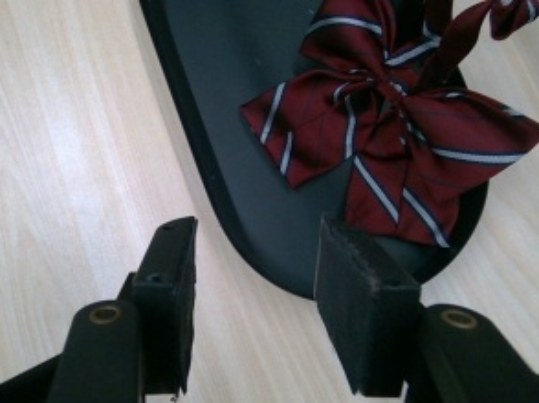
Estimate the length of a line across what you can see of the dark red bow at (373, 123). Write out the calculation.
True size ≈ 14.4 cm
Opposite edges: (250, 123), (536, 123)
Size in pixels = 536 - 250 = 286 px
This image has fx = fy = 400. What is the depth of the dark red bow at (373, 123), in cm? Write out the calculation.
Depth = focal length · true size / size in pixels = 400 · 14.4 / 286 = 20.1 cm
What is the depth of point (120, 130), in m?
0.268
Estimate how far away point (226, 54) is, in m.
0.264
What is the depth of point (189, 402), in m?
0.244
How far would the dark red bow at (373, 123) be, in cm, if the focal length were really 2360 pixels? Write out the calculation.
Depth = focal length · true size / size in pixels = 2360 · 14.4 / 286 = 118.8 cm
